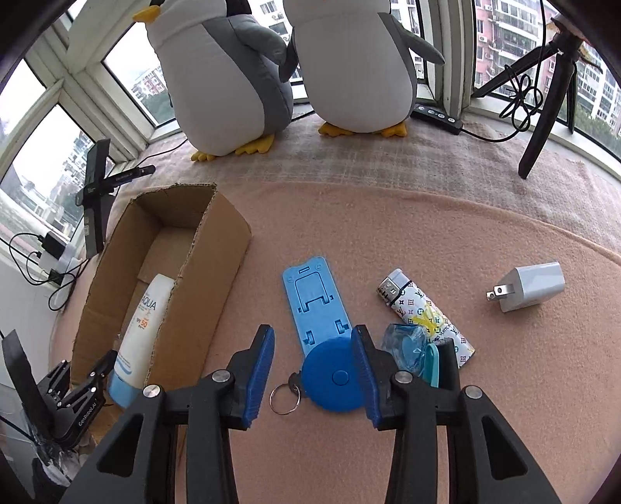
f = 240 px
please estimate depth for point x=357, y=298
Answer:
16.9 centimeters
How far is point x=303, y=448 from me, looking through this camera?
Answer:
13.4 centimeters
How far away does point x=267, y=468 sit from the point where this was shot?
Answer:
13.2 centimeters
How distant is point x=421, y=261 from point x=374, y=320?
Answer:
5.7 centimeters
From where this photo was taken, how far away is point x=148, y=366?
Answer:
17.2 centimeters
